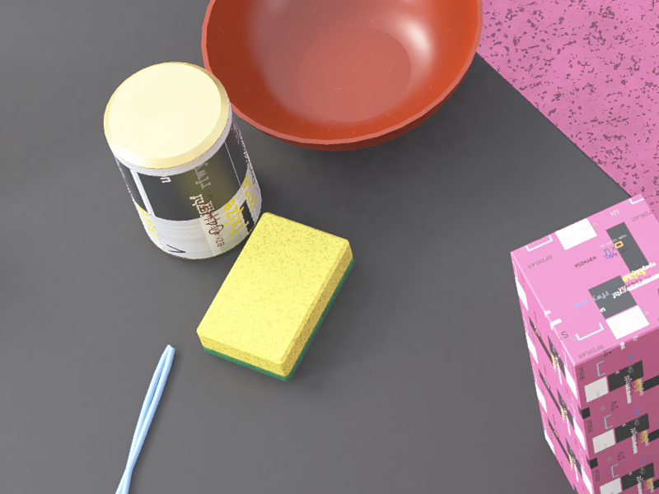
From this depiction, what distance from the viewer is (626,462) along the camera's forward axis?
4.168 feet

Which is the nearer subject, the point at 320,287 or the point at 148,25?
the point at 320,287

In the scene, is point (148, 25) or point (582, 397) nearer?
point (582, 397)

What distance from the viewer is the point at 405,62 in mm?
1523

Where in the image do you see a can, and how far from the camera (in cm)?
(183,160), 138.5 cm

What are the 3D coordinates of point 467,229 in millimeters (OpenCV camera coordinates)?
(83, -11, 1457)

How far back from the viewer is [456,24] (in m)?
1.50

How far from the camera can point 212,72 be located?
147.9cm

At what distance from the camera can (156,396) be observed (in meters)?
1.43

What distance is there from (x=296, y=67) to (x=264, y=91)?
0.100 ft

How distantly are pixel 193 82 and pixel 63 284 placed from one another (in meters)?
0.16

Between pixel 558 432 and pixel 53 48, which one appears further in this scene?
pixel 53 48

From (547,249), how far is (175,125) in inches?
11.20

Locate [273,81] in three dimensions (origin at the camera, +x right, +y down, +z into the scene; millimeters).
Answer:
(-35, -104, 1526)

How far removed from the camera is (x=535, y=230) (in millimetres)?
1449

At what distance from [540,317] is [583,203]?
26.4cm

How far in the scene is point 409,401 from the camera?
140.3cm

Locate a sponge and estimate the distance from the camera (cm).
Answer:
[276, 296], 142.4 cm

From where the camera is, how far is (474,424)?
1.39 metres
